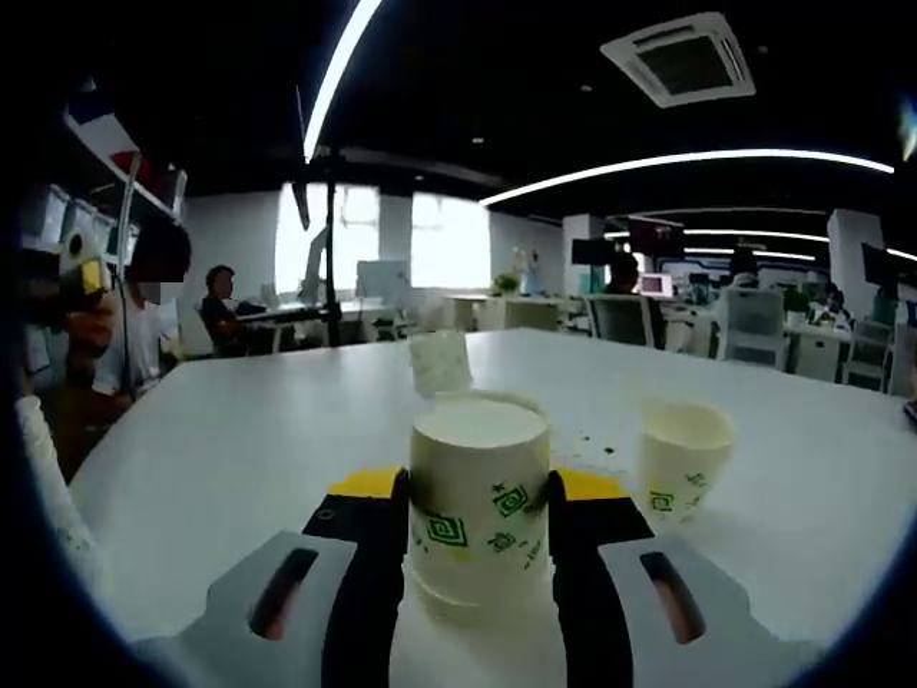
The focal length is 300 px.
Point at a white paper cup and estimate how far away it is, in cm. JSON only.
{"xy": [440, 369], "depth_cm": 44.7}
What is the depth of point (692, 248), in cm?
487.2
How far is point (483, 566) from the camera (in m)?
0.085
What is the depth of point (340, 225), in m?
4.256
